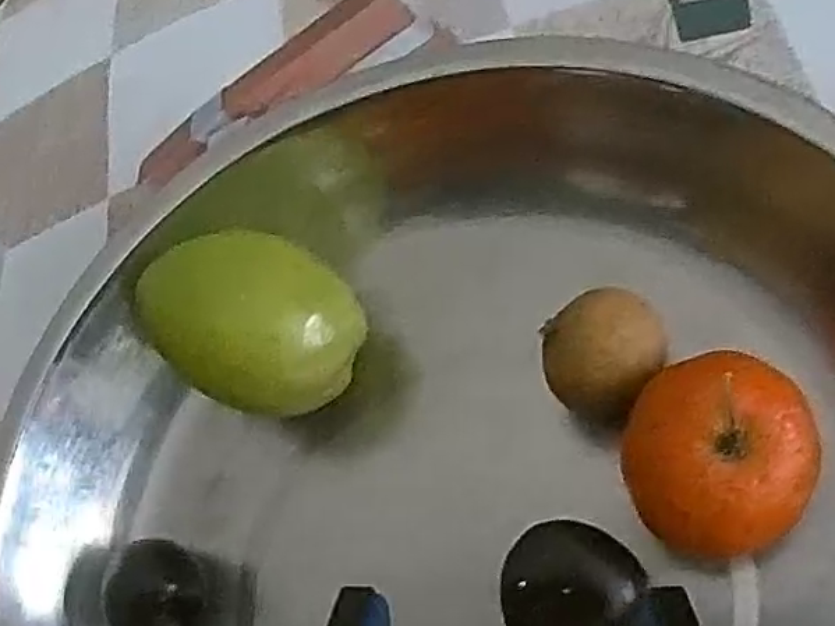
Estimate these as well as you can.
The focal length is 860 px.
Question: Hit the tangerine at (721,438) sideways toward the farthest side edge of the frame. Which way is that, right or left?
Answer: left

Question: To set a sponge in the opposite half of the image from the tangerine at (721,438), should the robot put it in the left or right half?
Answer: left

